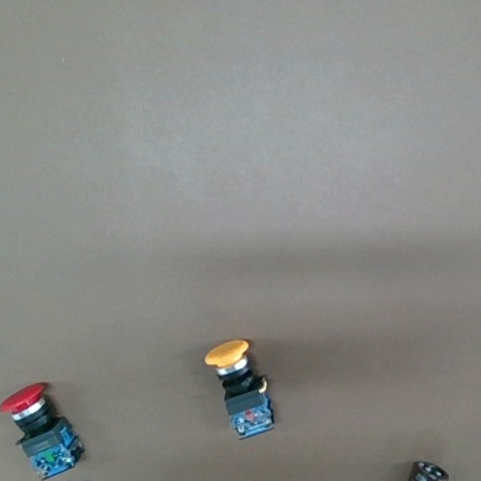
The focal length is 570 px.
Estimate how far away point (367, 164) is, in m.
0.48
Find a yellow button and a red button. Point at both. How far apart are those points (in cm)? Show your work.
Yellow button: at (228, 354), depth: about 47.6 cm
Red button: at (21, 401), depth: about 48.0 cm
Offset across the image: about 18.3 cm
Depth offset = 48.0 - 47.6 = 0.4 cm
Distance = sqrt(offset across the image^2 + depth offset^2) = sqrt(18.3^2 + 0.4^2) = 18.3 cm
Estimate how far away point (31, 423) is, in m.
0.49
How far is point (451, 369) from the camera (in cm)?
51.1
